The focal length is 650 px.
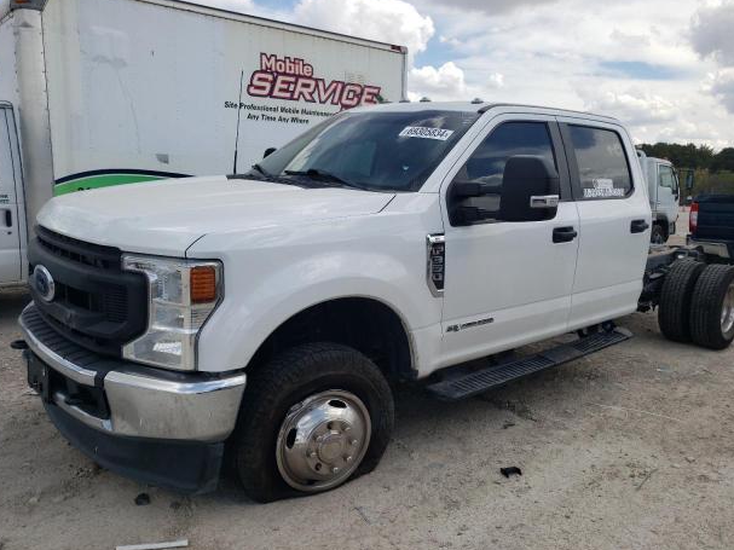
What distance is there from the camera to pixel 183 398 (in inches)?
100

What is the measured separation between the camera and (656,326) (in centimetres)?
678

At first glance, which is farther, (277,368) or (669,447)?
(669,447)

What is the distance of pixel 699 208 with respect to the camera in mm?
8915

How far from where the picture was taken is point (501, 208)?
3293 millimetres

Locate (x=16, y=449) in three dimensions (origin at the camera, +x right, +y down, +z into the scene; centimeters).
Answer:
(-193, 96, 356)

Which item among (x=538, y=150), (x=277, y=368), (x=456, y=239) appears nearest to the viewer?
(x=277, y=368)

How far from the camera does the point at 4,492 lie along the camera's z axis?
3119 millimetres

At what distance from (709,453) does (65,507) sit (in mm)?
3462

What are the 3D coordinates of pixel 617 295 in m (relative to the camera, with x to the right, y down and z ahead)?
(1.83, 0.15, 4.72)

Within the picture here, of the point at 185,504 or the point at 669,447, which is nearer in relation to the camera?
the point at 185,504

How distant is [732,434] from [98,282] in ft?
12.4

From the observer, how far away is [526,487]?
329 cm

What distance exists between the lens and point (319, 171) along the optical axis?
12.5ft

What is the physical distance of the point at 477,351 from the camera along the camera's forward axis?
3.73 meters

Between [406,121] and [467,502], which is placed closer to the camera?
[467,502]

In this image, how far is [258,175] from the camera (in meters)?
4.12

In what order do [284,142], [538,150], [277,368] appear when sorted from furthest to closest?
[284,142] → [538,150] → [277,368]

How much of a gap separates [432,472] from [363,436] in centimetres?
52

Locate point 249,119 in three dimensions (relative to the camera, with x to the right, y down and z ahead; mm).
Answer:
(-1388, -1846, 7641)

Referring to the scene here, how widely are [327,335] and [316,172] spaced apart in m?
1.00

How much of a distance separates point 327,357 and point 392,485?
0.82 m

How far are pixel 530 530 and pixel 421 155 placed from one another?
1.99 metres
